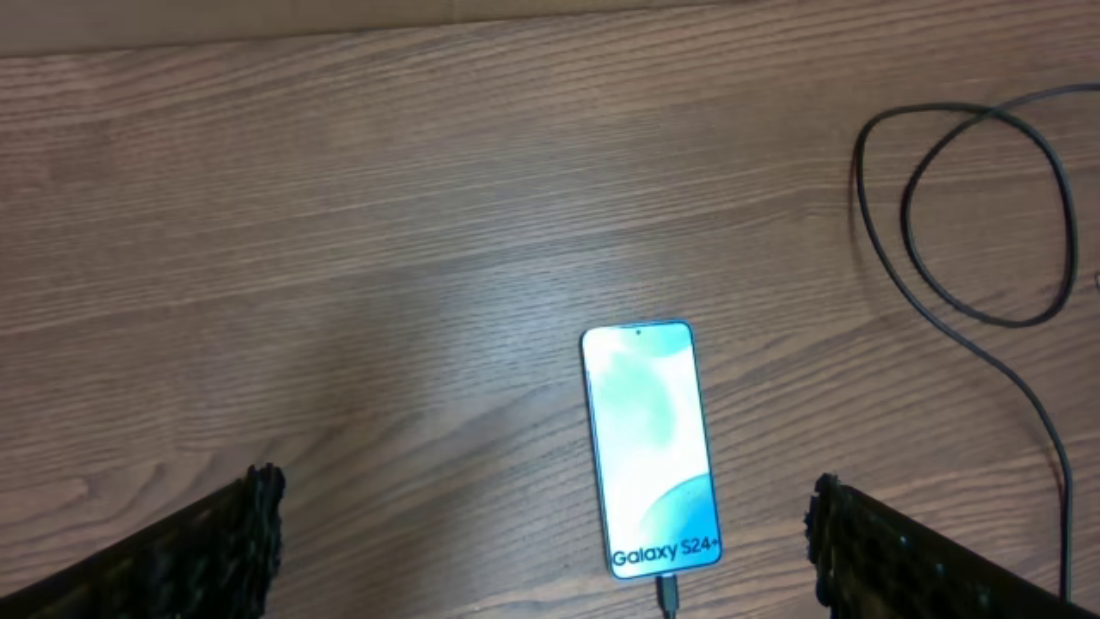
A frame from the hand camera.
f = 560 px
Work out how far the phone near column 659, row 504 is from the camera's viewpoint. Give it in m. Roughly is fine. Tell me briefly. The phone near column 659, row 504 is at a depth of 0.35 m.
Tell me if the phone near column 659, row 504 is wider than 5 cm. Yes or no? yes
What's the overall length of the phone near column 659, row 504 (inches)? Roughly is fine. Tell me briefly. The estimate for the length of the phone near column 659, row 504 is 6 in.
